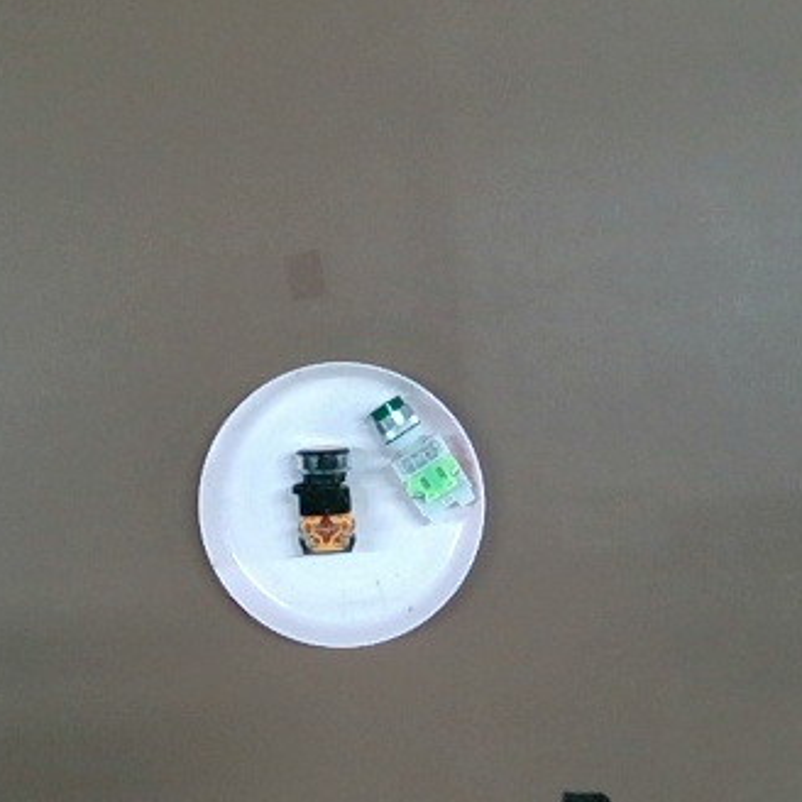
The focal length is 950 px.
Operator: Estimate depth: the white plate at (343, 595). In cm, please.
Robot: 63.0 centimetres
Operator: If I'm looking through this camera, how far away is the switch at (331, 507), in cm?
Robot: 60.3 centimetres
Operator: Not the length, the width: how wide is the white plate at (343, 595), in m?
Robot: 0.186 metres
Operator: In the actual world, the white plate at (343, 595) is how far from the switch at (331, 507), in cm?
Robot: 6.6 centimetres
